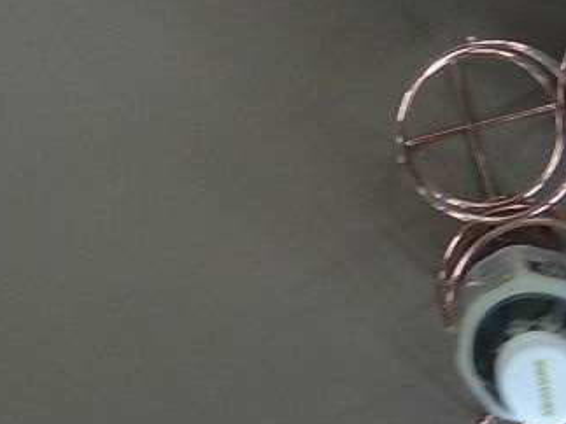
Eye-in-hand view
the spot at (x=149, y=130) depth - 0.50 metres
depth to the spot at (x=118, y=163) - 0.51 metres
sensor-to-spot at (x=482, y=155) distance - 0.48 metres
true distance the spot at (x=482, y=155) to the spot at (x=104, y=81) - 0.24 metres
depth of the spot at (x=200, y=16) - 0.49 metres
